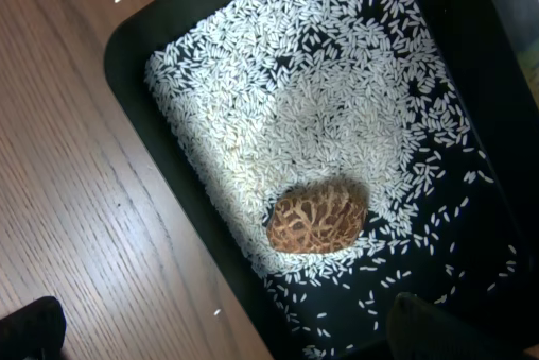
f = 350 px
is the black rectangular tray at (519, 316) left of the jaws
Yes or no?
no

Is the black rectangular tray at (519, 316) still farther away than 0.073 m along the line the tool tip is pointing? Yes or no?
yes

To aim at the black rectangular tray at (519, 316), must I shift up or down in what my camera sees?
Go down to aim at the black rectangular tray at (519, 316).

